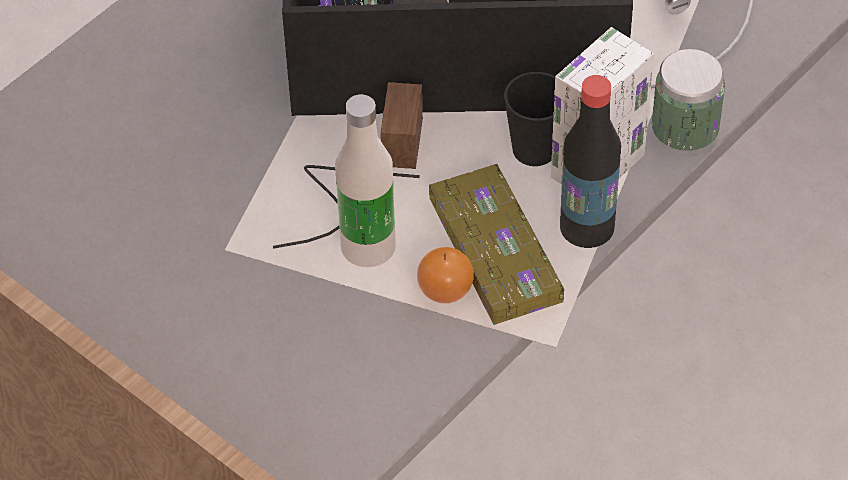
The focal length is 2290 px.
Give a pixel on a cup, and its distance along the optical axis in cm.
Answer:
(531,117), 257.3 cm

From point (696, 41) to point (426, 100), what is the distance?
33.3 cm

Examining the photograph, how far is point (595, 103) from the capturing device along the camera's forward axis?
232.7 cm

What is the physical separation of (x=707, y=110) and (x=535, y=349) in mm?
1097

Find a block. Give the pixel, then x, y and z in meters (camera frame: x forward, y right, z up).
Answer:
(402,123), at (2.527, -0.024, 0.128)

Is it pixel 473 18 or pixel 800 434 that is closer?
pixel 473 18

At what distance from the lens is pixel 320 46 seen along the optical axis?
8.283ft

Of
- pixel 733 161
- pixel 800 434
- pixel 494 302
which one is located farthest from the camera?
pixel 733 161

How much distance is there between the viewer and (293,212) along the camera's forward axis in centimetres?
252.9

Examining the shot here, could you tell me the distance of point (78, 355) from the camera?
7.468ft

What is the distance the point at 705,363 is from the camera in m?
3.54

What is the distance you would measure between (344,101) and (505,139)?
187 mm

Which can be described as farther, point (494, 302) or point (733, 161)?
point (733, 161)

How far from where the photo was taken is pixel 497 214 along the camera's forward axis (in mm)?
2490

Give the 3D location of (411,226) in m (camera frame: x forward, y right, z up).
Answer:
(2.515, -0.014, 0.015)

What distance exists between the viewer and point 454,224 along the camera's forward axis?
2.48m

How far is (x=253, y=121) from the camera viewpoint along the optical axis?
2612mm

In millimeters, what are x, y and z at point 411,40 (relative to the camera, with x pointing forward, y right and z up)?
(2520, -14, 219)

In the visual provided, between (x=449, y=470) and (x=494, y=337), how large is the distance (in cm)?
103.6
